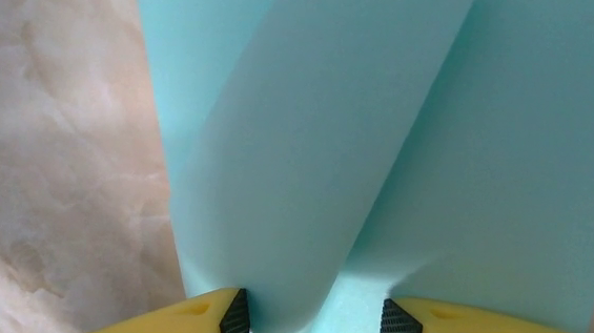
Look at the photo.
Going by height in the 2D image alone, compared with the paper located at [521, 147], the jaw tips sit lower.
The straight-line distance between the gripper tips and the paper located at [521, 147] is 0.055 m.
